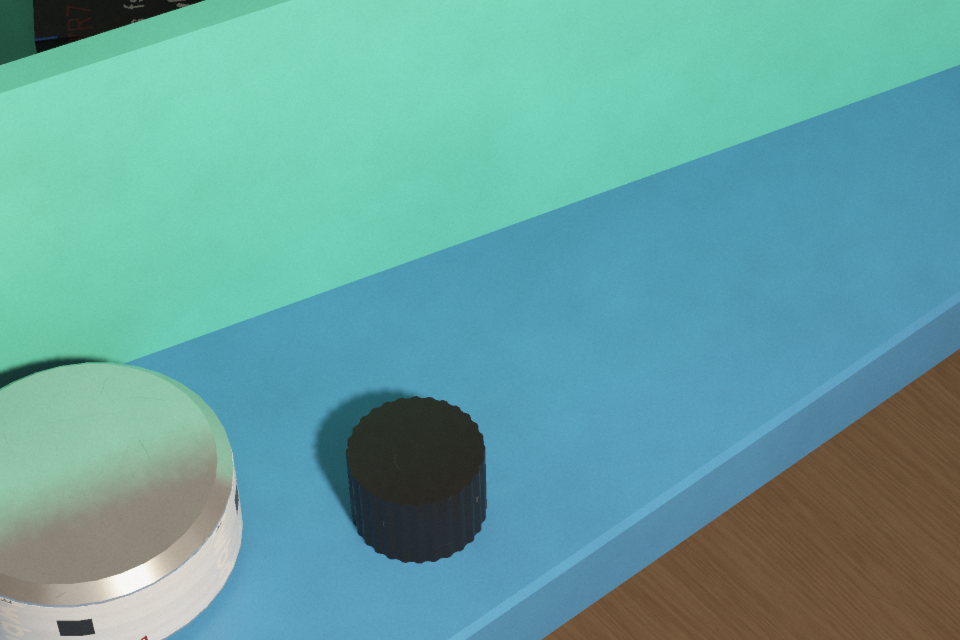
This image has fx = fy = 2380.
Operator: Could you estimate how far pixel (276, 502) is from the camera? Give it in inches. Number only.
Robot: 27.2
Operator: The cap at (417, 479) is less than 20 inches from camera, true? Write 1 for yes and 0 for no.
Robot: 0
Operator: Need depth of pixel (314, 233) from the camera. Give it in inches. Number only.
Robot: 28.5
